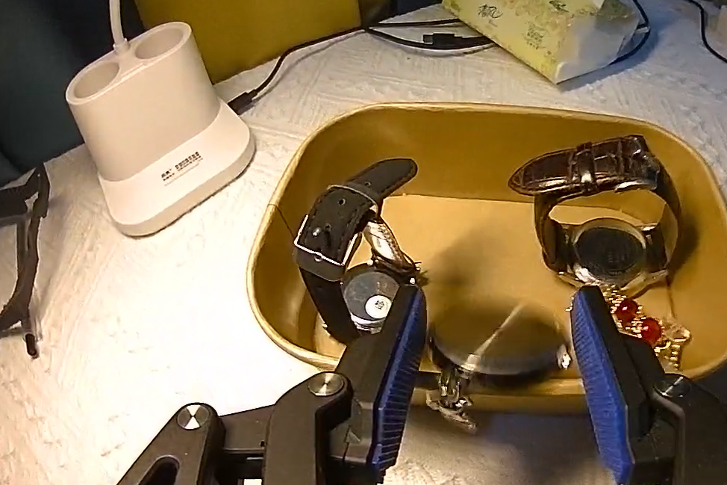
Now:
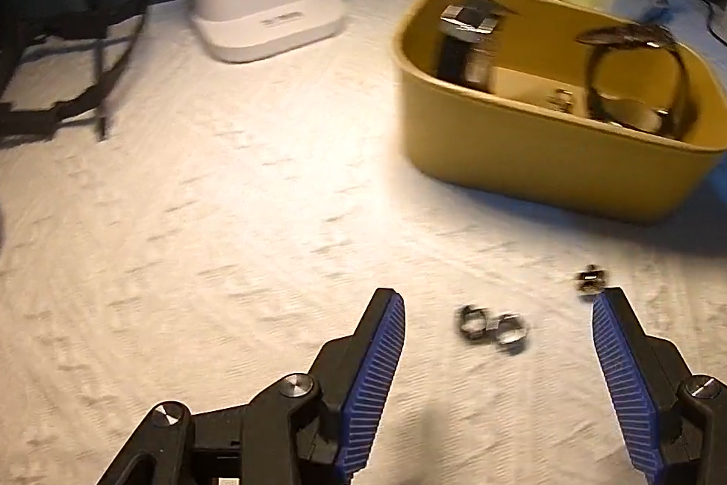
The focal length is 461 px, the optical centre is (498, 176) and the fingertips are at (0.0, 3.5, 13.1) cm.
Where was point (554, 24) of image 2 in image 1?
[489, 132]
